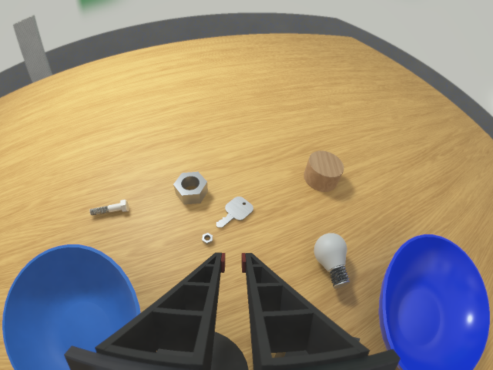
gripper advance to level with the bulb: 1.4 inches
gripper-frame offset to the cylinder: right: 4.0 inches, up: 2.2 inches and forward: 4.3 inches
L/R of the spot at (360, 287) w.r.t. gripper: right
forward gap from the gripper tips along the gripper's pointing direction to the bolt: 3.3 inches
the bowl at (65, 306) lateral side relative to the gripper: left
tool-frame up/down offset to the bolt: up: 0.7 inches
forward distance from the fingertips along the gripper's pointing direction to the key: 3.8 inches
